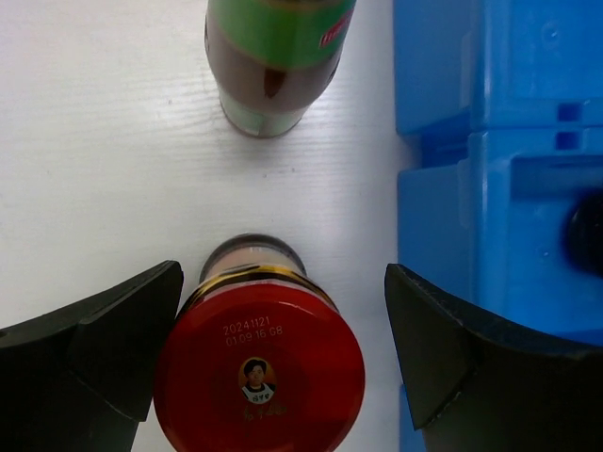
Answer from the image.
Input: How far is the point at (454, 360) from me, looking through this camera? Roughly is fine.
Output: 8 centimeters
Input: Determine whether the point at (542, 97) is positioned at a distance of less than 20 centimeters from the camera. Yes or no?
Output: yes
Input: Estimate the distance that separates the point at (228, 171) and the point at (407, 126). Roughly is fine.
Output: 12 centimeters
Input: Nearer to camera: the point at (407, 126), or the point at (194, 380)?
Output: the point at (194, 380)
Input: How far does the point at (228, 171) lie from the point of view of this shot? Roughly is fine.
Output: 24 centimeters
Input: Work out how far the point at (196, 147) is from the camera's viewpoint. Roughly is fine.
Output: 23 centimeters
